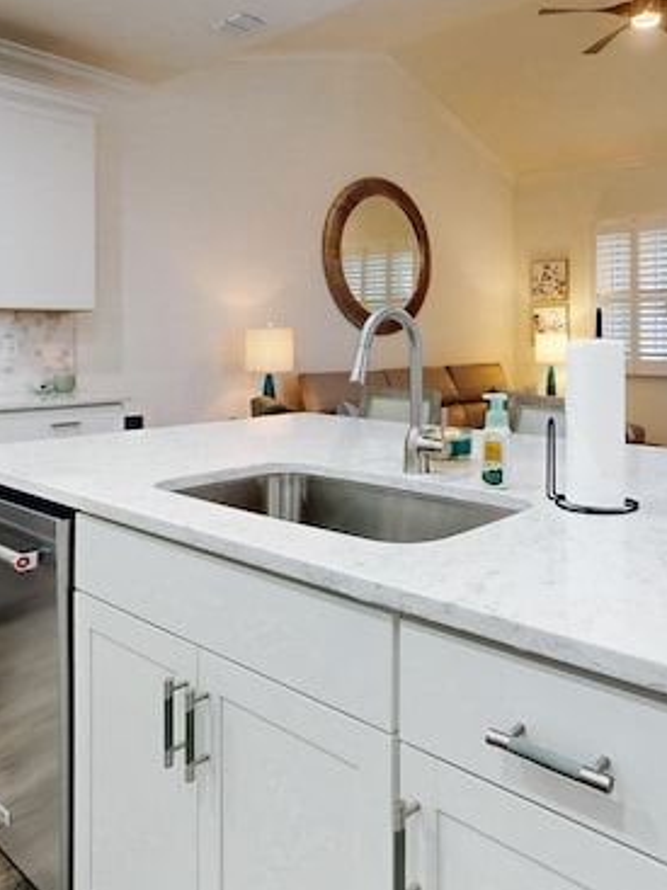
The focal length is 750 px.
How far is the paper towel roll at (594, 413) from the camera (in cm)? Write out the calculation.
Opposite edges: (596, 338), (596, 510)
True size ≈ 28.9 cm
Size in pixels = 510 - 338 = 172 px
Depth = focal length * true size / size in pixels = 750 * 28.9 / 172 = 126.0 cm
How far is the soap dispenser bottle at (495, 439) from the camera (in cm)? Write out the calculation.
Opposite edges: (498, 391), (492, 485)
True size ≈ 19.0 cm
Size in pixels = sqrt((498 - 492)^2 + (485 - 391)^2) = 94 px
Depth = focal length * true size / size in pixels = 750 * 19.0 / 94 = 151.6 cm
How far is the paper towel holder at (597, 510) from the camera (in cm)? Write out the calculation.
Opposite edges: (546, 421), (638, 511)
True size ≈ 23.0 cm
Size in pixels = sqrt((638 - 546)^2 + (511 - 421)^2) = 129 px
Depth = focal length * true size / size in pixels = 750 * 23.0 / 129 = 133.7 cm
